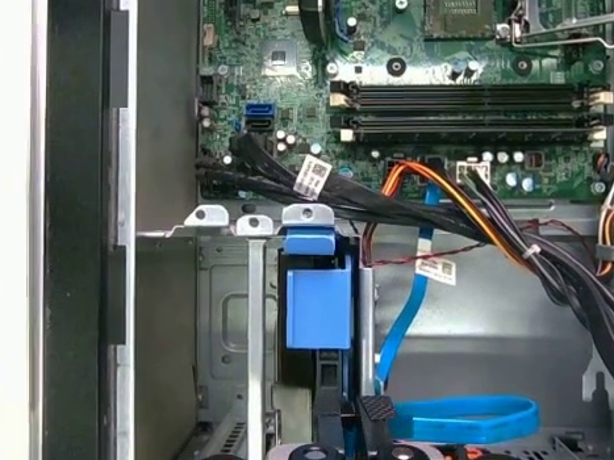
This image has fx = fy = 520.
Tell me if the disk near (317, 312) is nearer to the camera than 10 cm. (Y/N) N
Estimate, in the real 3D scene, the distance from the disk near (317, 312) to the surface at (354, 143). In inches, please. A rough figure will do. They're about 6 in apart.
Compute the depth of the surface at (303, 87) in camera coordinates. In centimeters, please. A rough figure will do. 32 cm or so.
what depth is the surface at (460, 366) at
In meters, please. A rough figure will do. Looks like 0.33 m.
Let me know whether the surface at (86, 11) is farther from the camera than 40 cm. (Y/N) N
